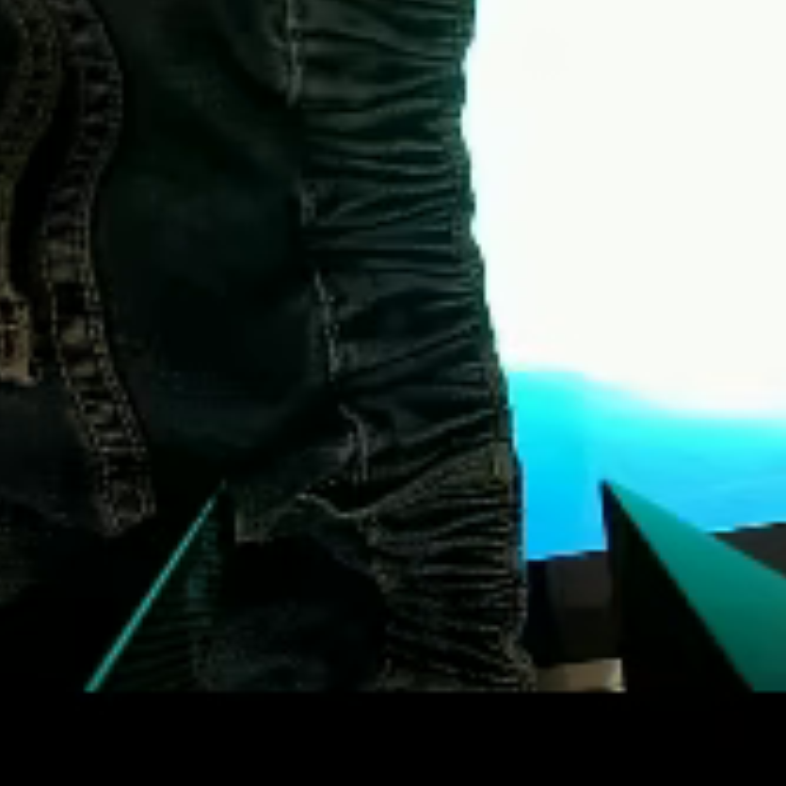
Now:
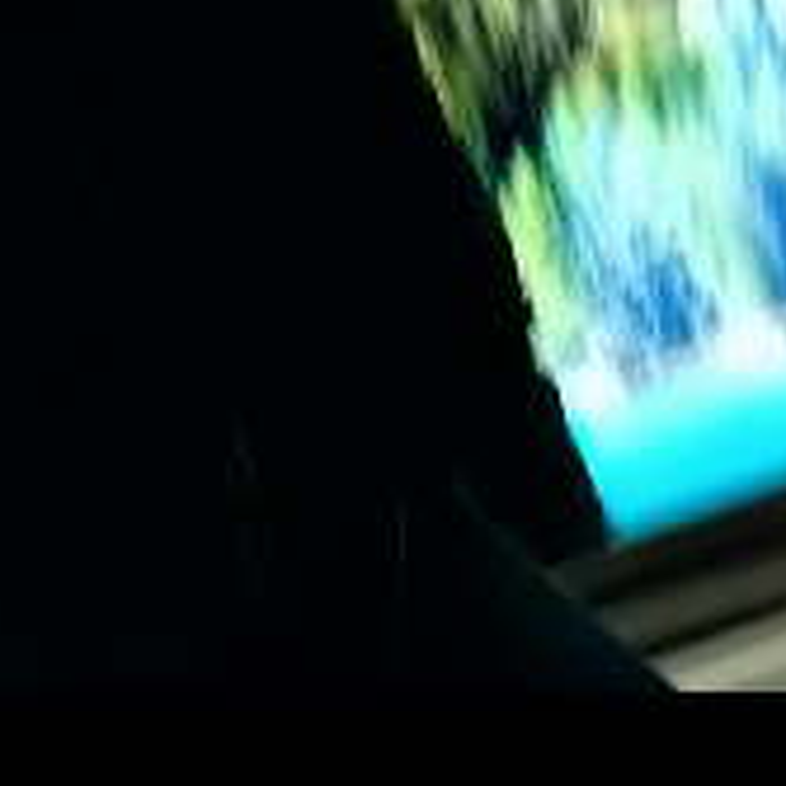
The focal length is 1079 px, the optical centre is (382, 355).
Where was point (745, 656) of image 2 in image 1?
out of view
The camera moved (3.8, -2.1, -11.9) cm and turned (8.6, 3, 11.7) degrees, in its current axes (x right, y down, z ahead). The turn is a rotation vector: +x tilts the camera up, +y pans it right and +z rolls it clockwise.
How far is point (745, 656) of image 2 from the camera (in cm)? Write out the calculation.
Same point in image 1: out of view, so can't triangulate
Estimated depth ≈ 44.4 cm
